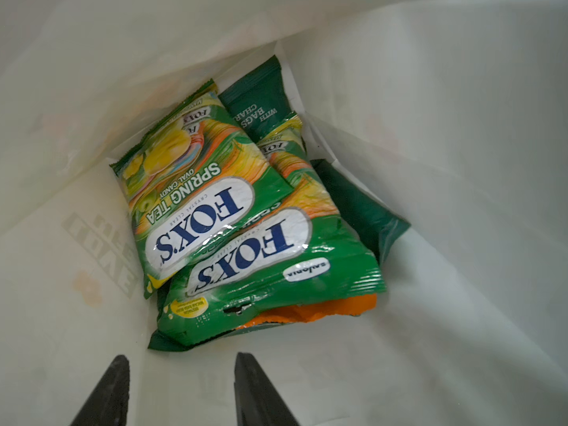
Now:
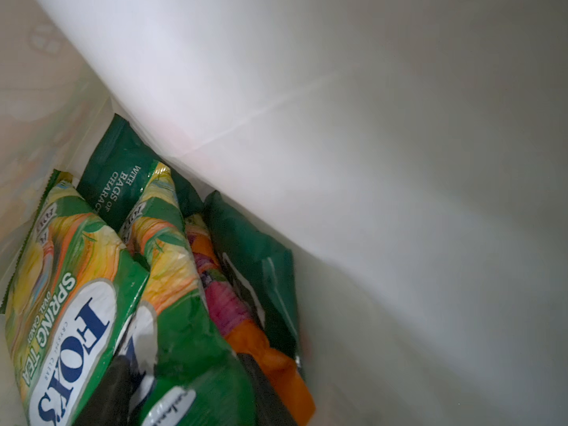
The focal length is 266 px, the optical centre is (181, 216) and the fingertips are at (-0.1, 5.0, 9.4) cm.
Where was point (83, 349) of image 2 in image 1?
[216, 216]
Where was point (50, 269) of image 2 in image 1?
[197, 154]
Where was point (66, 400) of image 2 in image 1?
[188, 242]
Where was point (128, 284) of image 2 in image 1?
[271, 190]
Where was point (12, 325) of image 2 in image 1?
[139, 180]
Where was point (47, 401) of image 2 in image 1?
[167, 238]
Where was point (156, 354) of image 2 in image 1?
[309, 238]
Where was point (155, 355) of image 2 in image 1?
[308, 239]
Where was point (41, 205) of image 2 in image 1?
[189, 101]
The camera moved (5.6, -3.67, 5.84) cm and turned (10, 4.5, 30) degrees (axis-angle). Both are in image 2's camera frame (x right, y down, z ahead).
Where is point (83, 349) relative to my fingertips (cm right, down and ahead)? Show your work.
Same point in image 1: (216, 216)
Lens distortion: small
With the camera's turn undone = (216, 216) rotated by (-10, -4.5, -30) degrees = (203, 248)
Shift in x = 203 - 83 = 120 px
Pixels from centre = 203 - 181 = 22 px
Depth = (focal length · move right - pixels from centre · move ahead) / shift = (266 · 5.6 - 22 · 5.84) / 120 = (1489.6 - 128.48) / 120 = 1361.12 / 120 = 11.3 cm
Right of the camera ≈ -4.2 cm
Down from the camera ≈ 5.2 cm
From the fingertips = (right, down, depth) - fingertips = (-4.2, 5.2, 11.3) - (-0.1, 5.0, 9.4) = (-4.1, 0.2, 1.9) cm
If I closed now, would that point be between the fingertips? no
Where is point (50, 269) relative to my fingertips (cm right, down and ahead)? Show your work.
Same point in image 1: (197, 154)
Lens distortion: small
With the camera's turn undone = (197, 154) rotated by (-10, -4.5, -30) degrees = (156, 205)
Shift in x = 156 - 50 = 106 px
Pixels from centre = 156 - 181 = -25 px
Depth = (focal length · move right - pixels from centre · move ahead) / shift = (266 · 5.6 - (-25) · 5.84) / 106 = (1489.6 - (-146)) / 106 = 1635.6 / 106 = 15.4 cm
Right of the camera ≈ -7.6 cm
Down from the camera ≈ 2.9 cm
From the fingertips = (right, down, depth) - fingertips = (-7.6, 2.9, 15.4) - (-0.1, 5.0, 9.4) = (-7.5, -2.1, 6.0) cm
If I closed now, would that point be between the fingertips? no
